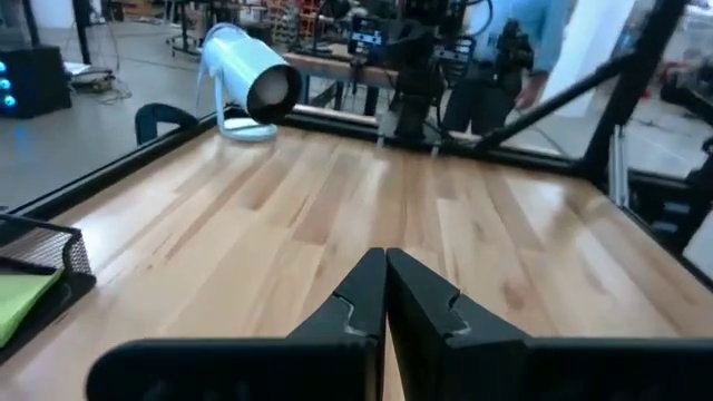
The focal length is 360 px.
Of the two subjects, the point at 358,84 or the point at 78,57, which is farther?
the point at 78,57

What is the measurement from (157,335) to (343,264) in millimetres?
173

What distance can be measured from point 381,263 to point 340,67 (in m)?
1.692

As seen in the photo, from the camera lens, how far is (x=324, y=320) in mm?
64

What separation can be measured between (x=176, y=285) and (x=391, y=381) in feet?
0.647

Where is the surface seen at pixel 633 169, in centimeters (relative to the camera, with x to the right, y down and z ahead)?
(56.6, -6.9, 73.5)

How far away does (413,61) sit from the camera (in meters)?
0.548

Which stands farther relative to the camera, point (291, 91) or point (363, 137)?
point (363, 137)

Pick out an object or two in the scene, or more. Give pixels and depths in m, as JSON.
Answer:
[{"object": "white cylinder", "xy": [251, 82], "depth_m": 0.549}]

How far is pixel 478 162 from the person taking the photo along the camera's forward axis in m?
0.708

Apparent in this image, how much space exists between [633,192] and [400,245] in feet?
1.858

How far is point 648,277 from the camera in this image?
425 millimetres

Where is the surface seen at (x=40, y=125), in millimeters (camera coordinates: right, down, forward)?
(-2428, -596, 2722)

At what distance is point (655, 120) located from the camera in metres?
4.939

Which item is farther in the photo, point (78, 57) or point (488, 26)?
point (78, 57)

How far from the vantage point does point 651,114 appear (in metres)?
4.928

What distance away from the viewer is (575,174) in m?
0.702

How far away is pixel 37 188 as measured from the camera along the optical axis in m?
1.984
